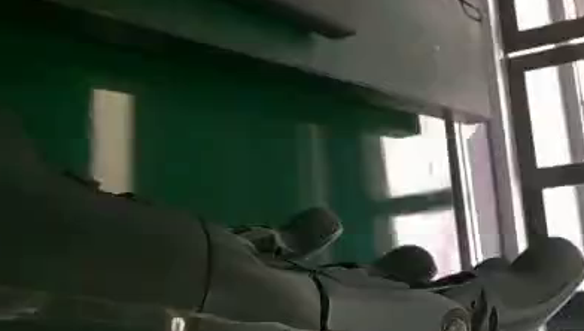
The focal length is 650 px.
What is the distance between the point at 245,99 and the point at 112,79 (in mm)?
117

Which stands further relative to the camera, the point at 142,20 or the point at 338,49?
the point at 338,49

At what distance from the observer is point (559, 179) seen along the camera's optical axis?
2.564m

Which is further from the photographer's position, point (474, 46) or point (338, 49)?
point (474, 46)

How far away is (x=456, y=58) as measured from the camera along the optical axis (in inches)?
29.15

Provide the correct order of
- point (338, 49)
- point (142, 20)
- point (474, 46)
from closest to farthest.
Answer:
point (142, 20), point (338, 49), point (474, 46)

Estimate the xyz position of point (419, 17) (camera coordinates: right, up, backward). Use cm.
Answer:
(13.3, 15.5, -65.5)

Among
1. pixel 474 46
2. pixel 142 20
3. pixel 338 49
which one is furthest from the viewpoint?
pixel 474 46

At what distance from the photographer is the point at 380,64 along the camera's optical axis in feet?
1.872

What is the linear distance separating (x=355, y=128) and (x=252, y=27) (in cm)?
20.4

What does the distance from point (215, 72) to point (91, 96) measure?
10.5cm

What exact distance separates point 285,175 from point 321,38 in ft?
0.365

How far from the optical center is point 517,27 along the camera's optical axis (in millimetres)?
2722

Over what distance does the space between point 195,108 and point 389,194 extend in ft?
0.902

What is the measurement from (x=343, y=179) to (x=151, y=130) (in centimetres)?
22.0

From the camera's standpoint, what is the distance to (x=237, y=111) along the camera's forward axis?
48.2cm

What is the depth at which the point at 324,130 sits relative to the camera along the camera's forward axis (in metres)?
0.573

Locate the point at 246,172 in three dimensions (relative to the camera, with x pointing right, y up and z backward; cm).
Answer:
(-3.1, -0.4, -48.4)

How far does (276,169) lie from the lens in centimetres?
51.2

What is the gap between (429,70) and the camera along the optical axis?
665mm

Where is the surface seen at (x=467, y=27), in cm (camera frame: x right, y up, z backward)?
(22.1, 17.4, -78.4)

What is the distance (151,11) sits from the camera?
38.1 cm
